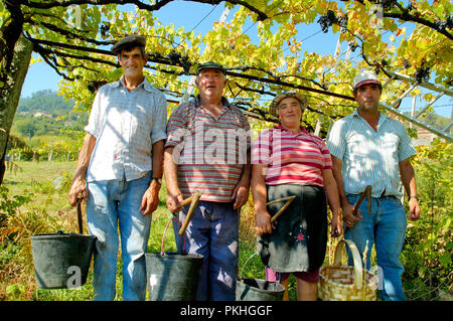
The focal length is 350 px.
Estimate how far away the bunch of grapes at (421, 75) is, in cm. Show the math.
Edge pixels: (421, 66), (421, 82)
Real size ≈ 17.8 cm
Size in the image = 82 - 66 = 16 px
Distance = focal length * real size / size in the image = 350 * 17.8 / 16 = 389.4 cm
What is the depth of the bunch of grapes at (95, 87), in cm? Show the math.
Edge pixels: (90, 92), (105, 80)
Real size ≈ 28.4 cm
Size in the image = sqrt((105 - 90)^2 + (92 - 80)^2) = 19 px
Distance = focal length * real size / size in the image = 350 * 28.4 / 19 = 523.2 cm
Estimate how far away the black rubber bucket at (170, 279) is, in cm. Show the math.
Edge pixels: (145, 262), (202, 262)
Real size ≈ 29.3 cm
Size in the image = 202 - 145 = 57 px
Distance = focal length * real size / size in the image = 350 * 29.3 / 57 = 179.9 cm
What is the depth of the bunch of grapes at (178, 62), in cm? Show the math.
Edge pixels: (169, 54), (190, 67)
Real size ≈ 27.1 cm
Size in the image = sqrt((190 - 169)^2 + (67 - 54)^2) = 25 px
Distance = focal length * real size / size in the image = 350 * 27.1 / 25 = 379.4 cm
